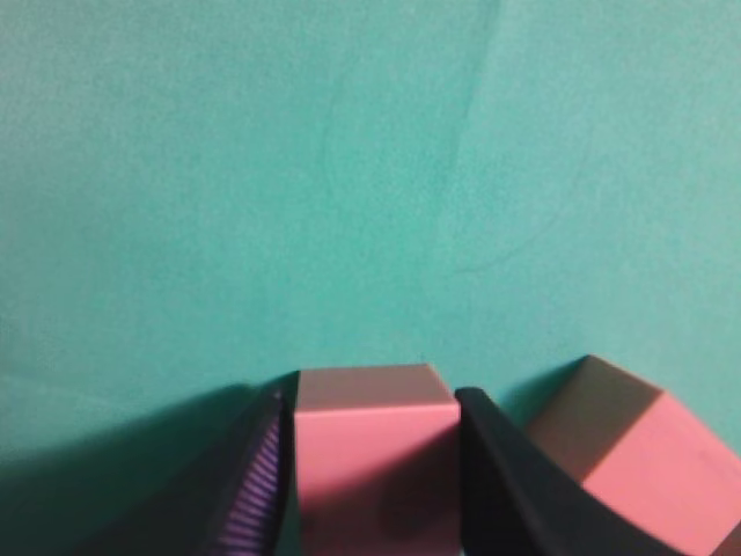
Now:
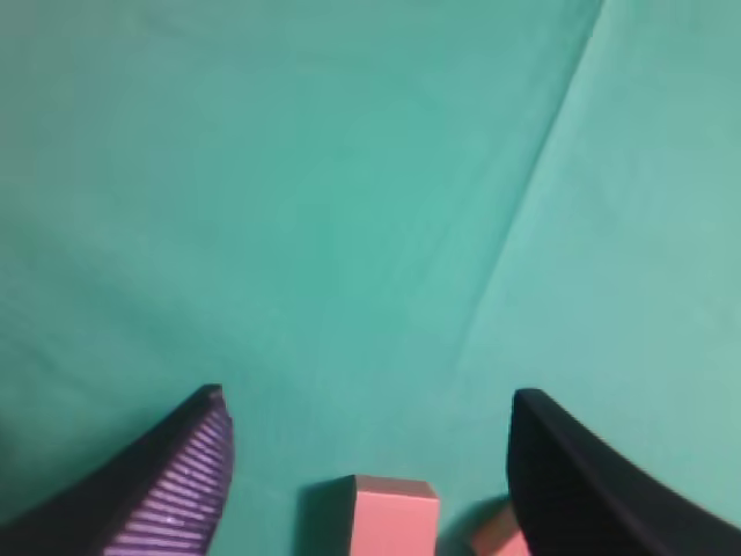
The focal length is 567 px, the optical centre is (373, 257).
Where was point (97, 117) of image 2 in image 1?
out of view
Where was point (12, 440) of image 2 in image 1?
out of view
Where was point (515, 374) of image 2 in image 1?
[586, 152]
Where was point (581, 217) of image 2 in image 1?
out of view
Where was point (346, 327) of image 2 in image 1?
[248, 104]
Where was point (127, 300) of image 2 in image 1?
out of view
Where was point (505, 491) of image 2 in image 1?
[578, 358]
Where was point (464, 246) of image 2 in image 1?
out of view
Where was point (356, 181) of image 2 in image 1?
out of view
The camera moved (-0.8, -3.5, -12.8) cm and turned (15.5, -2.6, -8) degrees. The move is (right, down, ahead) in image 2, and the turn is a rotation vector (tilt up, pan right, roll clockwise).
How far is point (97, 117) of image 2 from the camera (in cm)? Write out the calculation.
In image 1: out of view, so can't triangulate
Depth by eye ≈ 28.0 cm
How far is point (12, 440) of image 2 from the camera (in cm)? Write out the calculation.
In image 1: out of view, so can't triangulate
Depth by eye ≈ 25.4 cm
